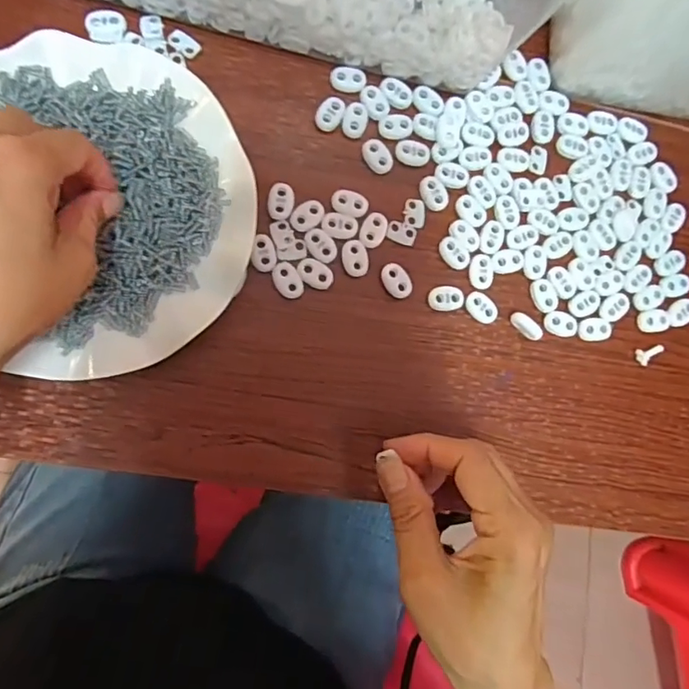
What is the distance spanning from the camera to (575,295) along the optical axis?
1.159 ft

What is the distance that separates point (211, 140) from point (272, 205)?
50 mm

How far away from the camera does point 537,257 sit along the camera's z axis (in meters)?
0.350

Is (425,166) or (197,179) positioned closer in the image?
(197,179)

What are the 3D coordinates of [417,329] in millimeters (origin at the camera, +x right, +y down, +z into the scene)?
(46, -10, 334)

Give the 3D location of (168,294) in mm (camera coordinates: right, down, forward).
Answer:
(-99, -28, 295)

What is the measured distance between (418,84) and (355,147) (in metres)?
0.060

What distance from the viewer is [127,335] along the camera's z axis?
11.30 inches

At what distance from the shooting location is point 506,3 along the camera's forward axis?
0.347 m

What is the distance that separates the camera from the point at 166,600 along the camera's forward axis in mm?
355

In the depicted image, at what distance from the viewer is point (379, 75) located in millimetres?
341

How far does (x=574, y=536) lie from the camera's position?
0.906 metres

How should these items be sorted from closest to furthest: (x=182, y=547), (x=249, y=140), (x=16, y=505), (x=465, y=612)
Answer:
(x=465, y=612)
(x=249, y=140)
(x=16, y=505)
(x=182, y=547)

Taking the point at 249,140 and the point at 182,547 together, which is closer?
the point at 249,140

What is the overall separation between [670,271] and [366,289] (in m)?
0.214

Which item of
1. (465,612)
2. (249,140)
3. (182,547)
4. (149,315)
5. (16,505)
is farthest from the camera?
(182,547)

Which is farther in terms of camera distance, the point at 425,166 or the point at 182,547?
the point at 182,547

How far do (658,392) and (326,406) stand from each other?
0.231 meters

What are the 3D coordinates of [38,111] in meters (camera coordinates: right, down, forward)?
(-0.166, -0.126, 0.281)

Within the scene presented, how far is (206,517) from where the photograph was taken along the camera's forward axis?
511 millimetres

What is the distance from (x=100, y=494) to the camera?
1.312 ft

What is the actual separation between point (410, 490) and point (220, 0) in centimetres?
28.7

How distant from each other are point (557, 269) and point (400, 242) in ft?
0.355
